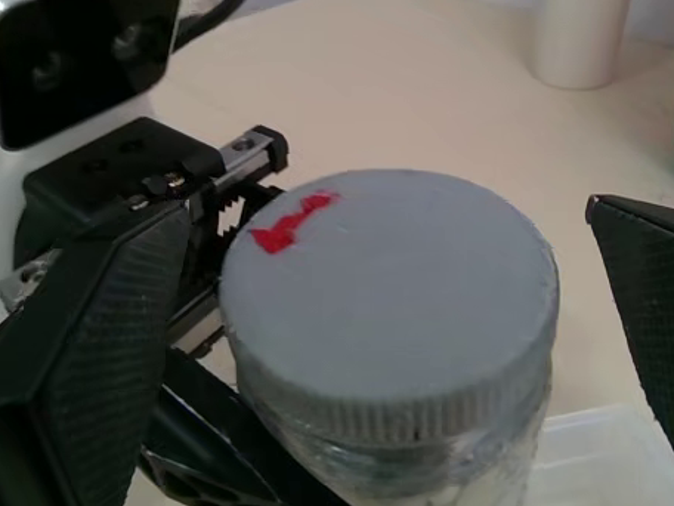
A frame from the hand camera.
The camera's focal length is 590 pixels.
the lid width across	4.5 cm
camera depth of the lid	7.8 cm
